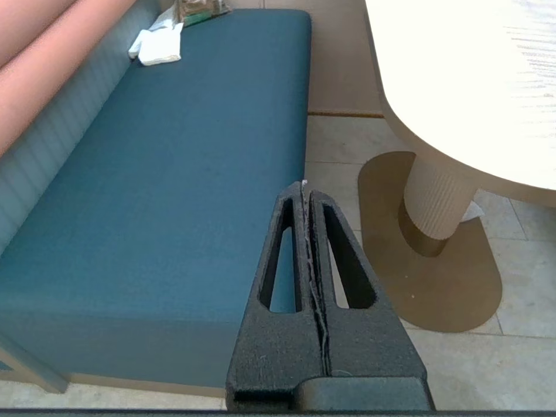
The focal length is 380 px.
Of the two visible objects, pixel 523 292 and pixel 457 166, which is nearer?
pixel 457 166

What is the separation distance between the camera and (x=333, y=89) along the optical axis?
162.0 cm

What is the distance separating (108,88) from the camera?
0.972 meters

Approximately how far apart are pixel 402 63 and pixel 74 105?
69.6 cm

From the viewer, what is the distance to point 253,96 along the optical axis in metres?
0.952

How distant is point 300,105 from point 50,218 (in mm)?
604

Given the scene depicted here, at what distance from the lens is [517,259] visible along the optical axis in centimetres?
118.8

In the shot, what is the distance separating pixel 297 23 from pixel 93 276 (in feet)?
3.343

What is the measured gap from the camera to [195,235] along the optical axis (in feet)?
2.163

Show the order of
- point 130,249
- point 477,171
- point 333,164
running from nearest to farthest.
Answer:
point 477,171 → point 130,249 → point 333,164

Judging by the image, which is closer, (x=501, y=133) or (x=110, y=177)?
(x=501, y=133)

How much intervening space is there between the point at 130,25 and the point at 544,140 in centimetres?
109.6

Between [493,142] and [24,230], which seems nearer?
[493,142]

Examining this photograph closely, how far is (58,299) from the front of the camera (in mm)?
567

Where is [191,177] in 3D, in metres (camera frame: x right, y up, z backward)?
(-0.172, 0.062, -0.759)

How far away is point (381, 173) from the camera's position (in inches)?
56.05

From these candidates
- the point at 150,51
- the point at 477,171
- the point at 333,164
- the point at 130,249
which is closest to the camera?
the point at 477,171

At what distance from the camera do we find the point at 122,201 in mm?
714

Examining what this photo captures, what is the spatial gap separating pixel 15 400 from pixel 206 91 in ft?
2.885

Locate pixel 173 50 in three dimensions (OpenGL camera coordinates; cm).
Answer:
(-30.1, 45.7, -109.9)

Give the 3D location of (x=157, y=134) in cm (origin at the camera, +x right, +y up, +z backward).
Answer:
(-26.9, 16.6, -85.2)

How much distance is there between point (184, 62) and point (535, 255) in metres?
1.200

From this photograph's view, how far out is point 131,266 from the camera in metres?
0.613
